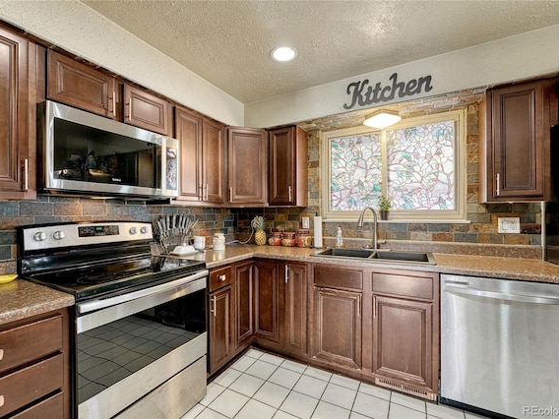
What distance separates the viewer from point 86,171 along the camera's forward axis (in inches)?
60.2

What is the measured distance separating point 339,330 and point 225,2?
2.35 metres

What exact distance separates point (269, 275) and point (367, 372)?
1.04m

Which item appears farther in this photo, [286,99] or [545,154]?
[286,99]

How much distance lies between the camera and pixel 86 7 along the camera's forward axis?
5.14 feet

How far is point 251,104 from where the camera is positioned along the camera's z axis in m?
2.96

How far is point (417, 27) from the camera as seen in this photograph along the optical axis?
1788mm

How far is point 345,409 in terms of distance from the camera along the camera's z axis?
5.84 feet

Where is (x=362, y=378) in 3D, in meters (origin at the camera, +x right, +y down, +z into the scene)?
(0.62, 1.27, 2.08)

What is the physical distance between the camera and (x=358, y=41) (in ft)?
6.32

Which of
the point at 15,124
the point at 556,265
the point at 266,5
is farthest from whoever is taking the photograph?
the point at 556,265

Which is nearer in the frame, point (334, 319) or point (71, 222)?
point (71, 222)

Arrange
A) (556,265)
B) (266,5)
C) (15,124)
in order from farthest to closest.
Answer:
(556,265) → (266,5) → (15,124)

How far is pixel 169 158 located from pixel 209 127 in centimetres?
65

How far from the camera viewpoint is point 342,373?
2.16 meters

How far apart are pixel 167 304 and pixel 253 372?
3.32 feet

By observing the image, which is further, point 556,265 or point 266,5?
point 556,265

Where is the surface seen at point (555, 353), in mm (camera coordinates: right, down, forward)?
(1549, 811, 1586)

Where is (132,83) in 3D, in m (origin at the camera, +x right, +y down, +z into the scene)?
(-1.01, -0.87, 1.85)

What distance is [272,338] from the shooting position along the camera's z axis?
2.40 metres

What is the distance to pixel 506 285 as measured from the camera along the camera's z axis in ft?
5.52

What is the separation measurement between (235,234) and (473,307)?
2.33 meters

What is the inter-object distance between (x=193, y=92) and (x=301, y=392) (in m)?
2.51
